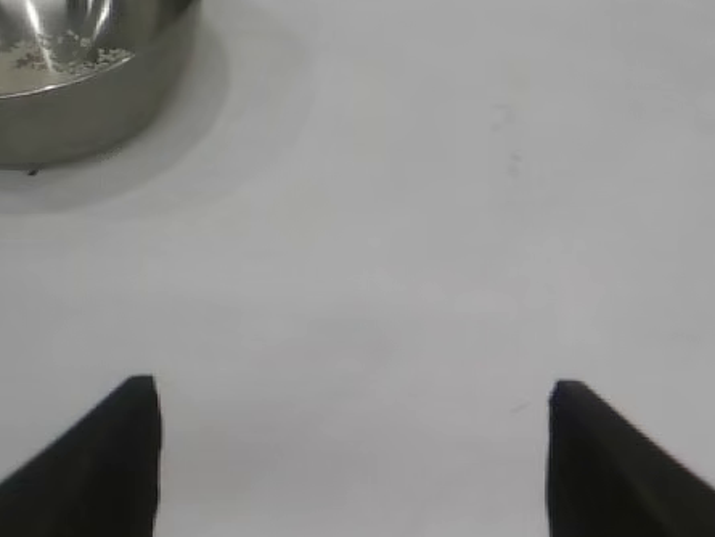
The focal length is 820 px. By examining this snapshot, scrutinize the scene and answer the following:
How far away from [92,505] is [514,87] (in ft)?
1.521

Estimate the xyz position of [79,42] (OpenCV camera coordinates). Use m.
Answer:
(-0.181, -0.147, 0.532)

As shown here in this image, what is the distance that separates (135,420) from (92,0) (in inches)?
19.52

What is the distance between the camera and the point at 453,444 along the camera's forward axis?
1.192ft

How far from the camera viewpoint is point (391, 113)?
500 millimetres

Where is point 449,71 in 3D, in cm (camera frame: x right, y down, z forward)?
(5.9, -12.7, 52.7)

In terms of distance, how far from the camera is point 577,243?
1.429 ft

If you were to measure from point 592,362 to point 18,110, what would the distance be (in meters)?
0.299

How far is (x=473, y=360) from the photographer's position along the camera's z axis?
0.390 m

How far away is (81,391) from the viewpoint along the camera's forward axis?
377mm

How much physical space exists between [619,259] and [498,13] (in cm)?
22.5

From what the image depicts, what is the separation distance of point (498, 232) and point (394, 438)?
0.133 m

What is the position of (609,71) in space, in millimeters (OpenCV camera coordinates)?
(163, -127, 527)

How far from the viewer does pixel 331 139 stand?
48.5 cm

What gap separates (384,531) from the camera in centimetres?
34.0

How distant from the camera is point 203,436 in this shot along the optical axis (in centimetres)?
36.5

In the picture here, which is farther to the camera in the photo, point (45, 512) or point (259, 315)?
point (259, 315)

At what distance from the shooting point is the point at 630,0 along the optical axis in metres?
0.577

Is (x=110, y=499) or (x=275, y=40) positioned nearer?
(x=110, y=499)

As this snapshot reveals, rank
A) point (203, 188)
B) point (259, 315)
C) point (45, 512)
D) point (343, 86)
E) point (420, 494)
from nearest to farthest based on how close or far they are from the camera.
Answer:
point (45, 512) → point (420, 494) → point (259, 315) → point (203, 188) → point (343, 86)

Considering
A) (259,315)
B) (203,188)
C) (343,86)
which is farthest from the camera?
(343,86)

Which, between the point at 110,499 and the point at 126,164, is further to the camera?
the point at 126,164

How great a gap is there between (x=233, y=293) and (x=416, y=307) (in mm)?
91
